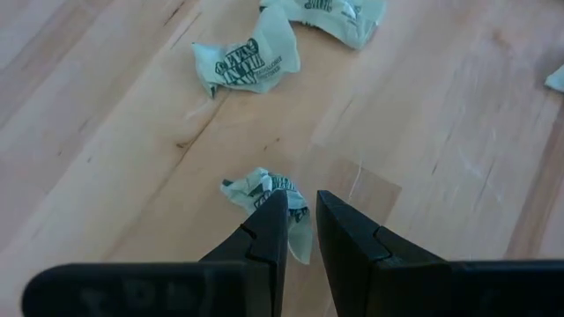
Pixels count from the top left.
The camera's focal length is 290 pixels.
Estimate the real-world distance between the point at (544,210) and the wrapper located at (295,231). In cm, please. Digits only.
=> 9.7
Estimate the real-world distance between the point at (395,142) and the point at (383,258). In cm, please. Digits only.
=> 7.3
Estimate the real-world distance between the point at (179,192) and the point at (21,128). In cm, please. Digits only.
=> 8.8
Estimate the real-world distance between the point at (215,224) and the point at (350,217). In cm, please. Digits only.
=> 5.9
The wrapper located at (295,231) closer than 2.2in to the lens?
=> no
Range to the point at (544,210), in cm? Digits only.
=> 11.1
